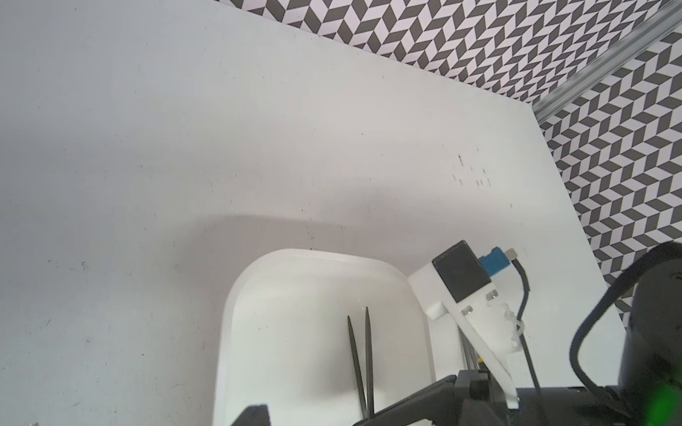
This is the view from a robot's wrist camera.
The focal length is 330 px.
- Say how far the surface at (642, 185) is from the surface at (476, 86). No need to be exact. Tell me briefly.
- It's about 36 centimeters.
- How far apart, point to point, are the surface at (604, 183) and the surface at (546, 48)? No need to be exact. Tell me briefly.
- Estimated: 29 centimeters.
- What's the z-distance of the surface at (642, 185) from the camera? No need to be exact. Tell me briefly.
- Somewhere near 64 centimeters.
